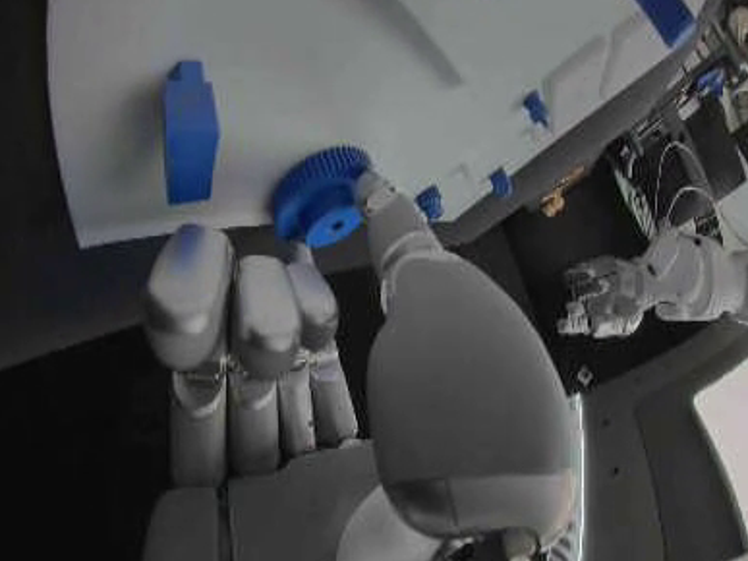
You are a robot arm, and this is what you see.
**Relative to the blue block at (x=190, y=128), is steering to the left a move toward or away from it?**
toward

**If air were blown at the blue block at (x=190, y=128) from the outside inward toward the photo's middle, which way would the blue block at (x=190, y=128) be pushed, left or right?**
right

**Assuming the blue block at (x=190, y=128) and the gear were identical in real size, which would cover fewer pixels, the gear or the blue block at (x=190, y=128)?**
the gear

